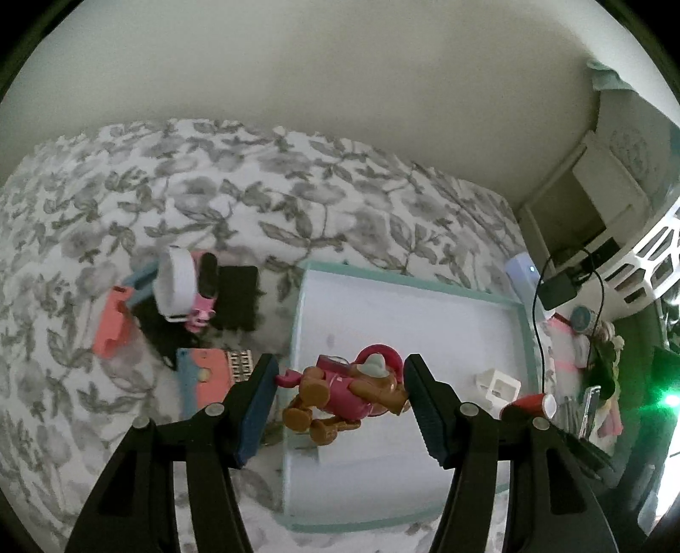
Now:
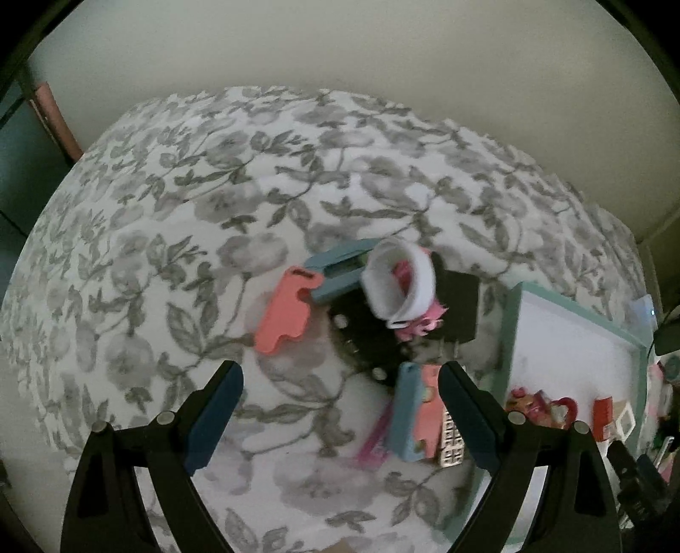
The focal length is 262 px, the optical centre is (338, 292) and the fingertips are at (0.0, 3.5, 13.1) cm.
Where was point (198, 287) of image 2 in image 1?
[64, 312]
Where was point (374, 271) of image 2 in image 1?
[161, 278]
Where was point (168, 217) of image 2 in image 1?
[46, 258]
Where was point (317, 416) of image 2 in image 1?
[142, 404]
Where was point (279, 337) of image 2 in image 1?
[105, 342]
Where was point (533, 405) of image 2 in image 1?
[332, 375]
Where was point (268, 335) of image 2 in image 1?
[100, 341]
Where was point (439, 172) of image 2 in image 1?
[250, 180]
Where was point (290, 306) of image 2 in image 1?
[111, 317]
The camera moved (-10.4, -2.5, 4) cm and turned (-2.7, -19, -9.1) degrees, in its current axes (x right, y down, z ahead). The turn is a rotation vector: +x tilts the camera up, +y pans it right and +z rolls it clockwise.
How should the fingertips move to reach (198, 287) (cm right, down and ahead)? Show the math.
Match in image 1: (64, 312)
Lens distortion: too large to triangulate
Estimated depth ≈ 21.0 cm
Right of the camera ≈ -12.6 cm
Down from the camera ≈ -0.4 cm
Offset = (right, down, depth) - fingertips = (-12.6, -0.4, 21.0) - (0.0, 3.5, 13.1) = (-12.6, -3.9, 7.9) cm
Would the fingertips close on that exact spot? no
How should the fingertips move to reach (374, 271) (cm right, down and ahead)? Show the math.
Match in image 1: (161, 278)
Lens distortion: too large to triangulate
Estimated depth ≈ 18.6 cm
Right of the camera = (x - centre x) · depth / focal length = (374 - 338) · 18.6 / 262 = 2.6 cm
Down from the camera = (y - centre y) · depth / focal length = (271 - 292) · 18.6 / 262 = -1.5 cm
Offset = (right, down, depth) - fingertips = (2.6, -1.5, 18.6) - (0.0, 3.5, 13.1) = (2.6, -5.0, 5.5) cm
Would the fingertips close on that exact spot? no
